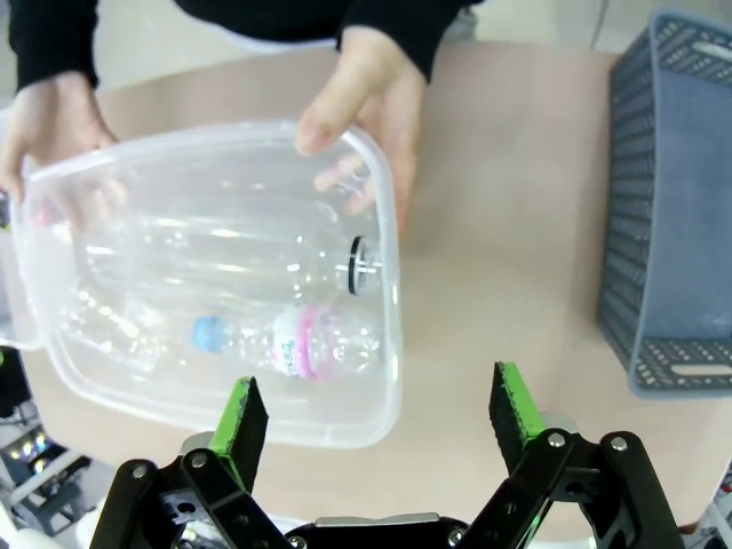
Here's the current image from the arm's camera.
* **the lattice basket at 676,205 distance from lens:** 13.3 inches
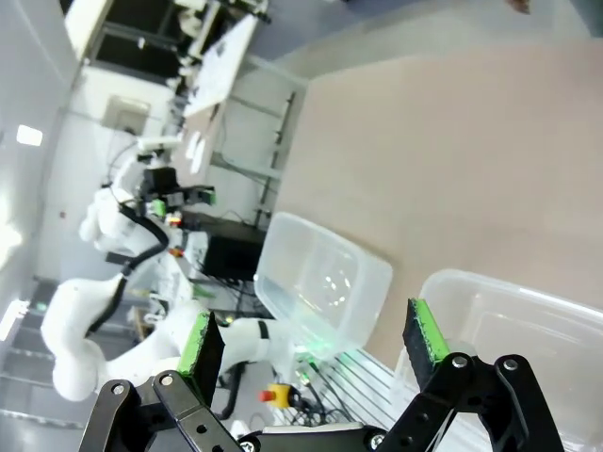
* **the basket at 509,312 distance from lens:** 15.7 inches
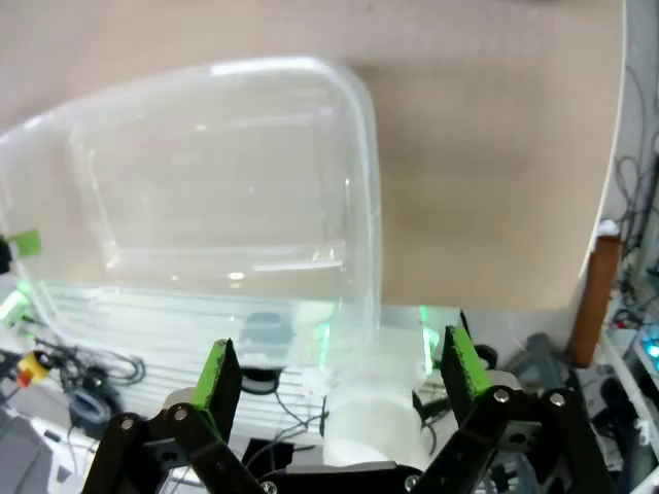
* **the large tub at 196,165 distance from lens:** 12.1 inches
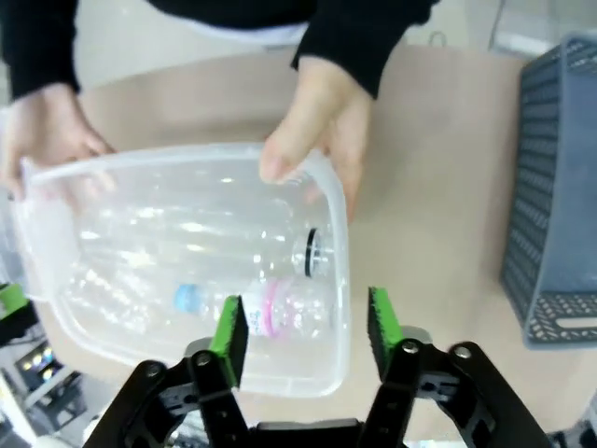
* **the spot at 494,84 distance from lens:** 12.4 inches
